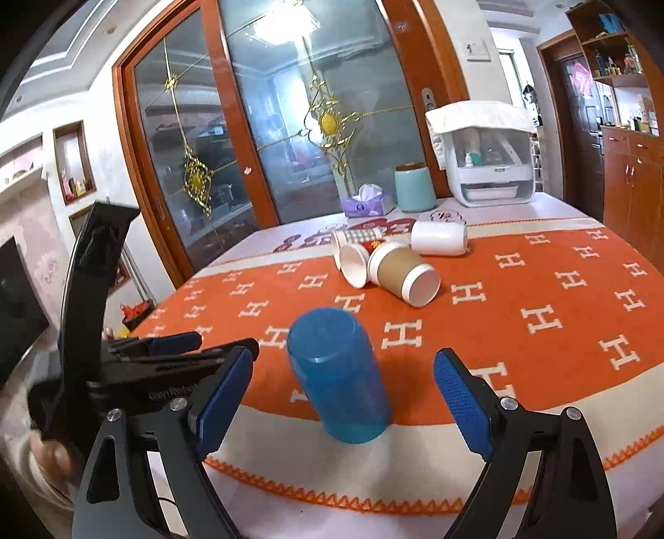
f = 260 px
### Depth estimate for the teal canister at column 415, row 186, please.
25.8 in

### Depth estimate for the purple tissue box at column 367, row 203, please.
29.1 in

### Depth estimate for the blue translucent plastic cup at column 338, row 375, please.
5.9 in

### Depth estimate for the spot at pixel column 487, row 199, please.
23.8 in

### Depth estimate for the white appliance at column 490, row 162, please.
21.7 in

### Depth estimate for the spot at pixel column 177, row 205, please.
44.4 in

